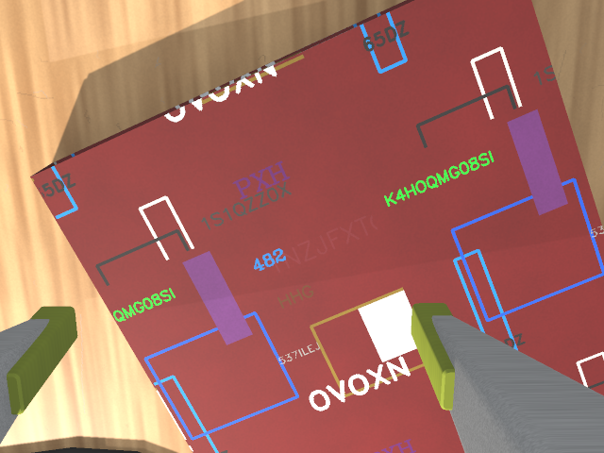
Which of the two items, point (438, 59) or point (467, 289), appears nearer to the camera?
point (438, 59)

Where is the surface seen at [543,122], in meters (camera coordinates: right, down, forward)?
(0.077, -0.033, 0.208)

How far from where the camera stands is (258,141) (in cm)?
20.7

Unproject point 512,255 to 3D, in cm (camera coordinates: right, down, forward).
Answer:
(7.2, 1.0, 22.1)

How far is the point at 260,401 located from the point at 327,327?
0.124 feet

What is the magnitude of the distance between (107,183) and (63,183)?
0.014m

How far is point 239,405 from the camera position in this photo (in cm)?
23.6

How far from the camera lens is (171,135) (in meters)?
0.206

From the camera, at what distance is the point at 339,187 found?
0.213 meters

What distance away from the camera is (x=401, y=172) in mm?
212

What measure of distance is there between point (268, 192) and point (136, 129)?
0.046m

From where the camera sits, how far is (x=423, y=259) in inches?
8.70

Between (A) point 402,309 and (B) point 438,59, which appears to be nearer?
(B) point 438,59

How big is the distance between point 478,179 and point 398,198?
26 mm

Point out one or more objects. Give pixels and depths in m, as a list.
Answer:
- book (350, 226): 0.217 m

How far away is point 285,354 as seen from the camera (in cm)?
23.1

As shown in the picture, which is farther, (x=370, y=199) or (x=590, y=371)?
(x=590, y=371)

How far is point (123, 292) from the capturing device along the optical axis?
0.222 m
